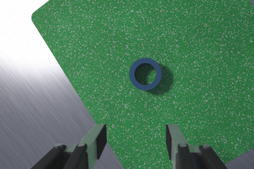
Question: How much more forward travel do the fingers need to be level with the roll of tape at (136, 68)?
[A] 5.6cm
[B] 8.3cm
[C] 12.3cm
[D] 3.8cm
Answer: [C]

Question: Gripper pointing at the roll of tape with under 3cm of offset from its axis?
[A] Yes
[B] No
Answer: [B]

